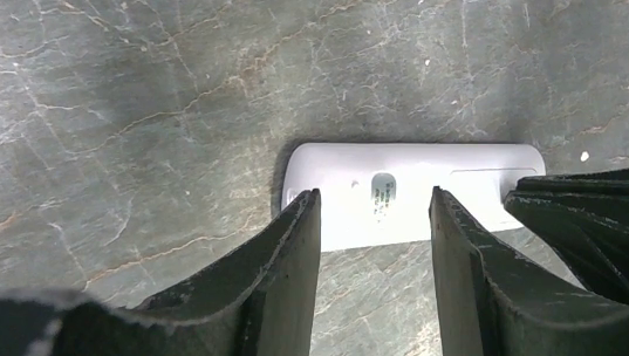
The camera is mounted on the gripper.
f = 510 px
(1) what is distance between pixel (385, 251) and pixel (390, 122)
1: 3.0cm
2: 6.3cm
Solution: 2
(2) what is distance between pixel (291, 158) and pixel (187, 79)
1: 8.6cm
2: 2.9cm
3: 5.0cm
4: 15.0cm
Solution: 3
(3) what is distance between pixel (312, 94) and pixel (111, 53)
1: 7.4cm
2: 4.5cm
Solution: 1
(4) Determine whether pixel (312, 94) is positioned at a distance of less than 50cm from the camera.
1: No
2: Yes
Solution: 2
